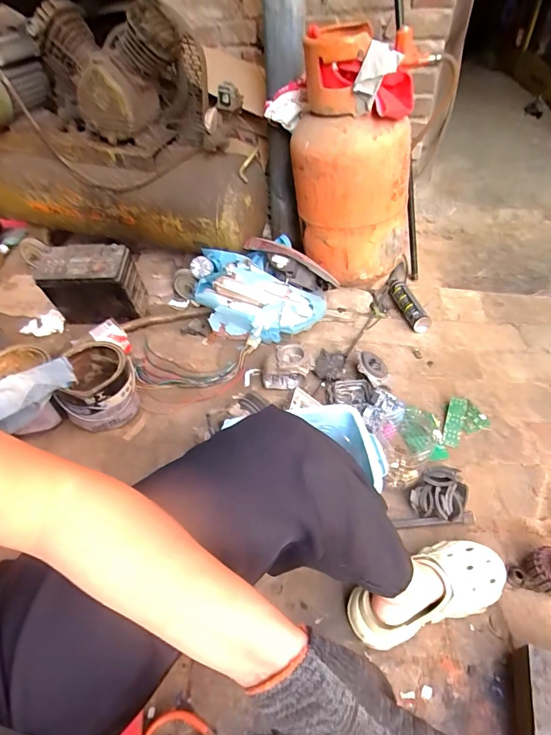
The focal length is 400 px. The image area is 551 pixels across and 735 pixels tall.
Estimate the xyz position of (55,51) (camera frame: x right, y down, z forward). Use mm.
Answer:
(-567, -812, 1040)

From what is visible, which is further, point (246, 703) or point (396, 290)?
point (396, 290)

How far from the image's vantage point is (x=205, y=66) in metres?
1.258

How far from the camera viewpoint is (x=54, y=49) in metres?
1.029

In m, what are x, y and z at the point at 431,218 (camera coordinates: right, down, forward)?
(0.568, -0.541, 1.474)

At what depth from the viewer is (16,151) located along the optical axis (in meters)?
1.180

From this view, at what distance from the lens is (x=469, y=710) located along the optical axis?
583 millimetres

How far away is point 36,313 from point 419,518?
1259 millimetres

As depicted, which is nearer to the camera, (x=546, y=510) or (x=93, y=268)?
(x=546, y=510)

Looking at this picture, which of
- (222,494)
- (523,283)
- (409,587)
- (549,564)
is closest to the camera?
(222,494)

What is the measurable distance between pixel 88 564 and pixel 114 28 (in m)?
1.298

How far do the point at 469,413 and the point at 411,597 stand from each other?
470mm

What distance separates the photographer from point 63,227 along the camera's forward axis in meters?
1.357

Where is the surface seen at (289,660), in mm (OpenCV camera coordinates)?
(9, 200, 276)

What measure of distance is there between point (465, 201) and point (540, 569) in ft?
3.914

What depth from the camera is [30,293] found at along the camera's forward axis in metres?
1.416

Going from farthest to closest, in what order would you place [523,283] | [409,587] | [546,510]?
[523,283] → [546,510] → [409,587]

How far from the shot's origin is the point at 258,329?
3.649 ft

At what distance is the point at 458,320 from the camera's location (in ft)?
3.809

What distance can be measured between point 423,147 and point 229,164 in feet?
2.342

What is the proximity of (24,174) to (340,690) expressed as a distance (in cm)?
145.6

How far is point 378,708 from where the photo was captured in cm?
26.9

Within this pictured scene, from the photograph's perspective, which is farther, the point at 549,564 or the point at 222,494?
the point at 549,564
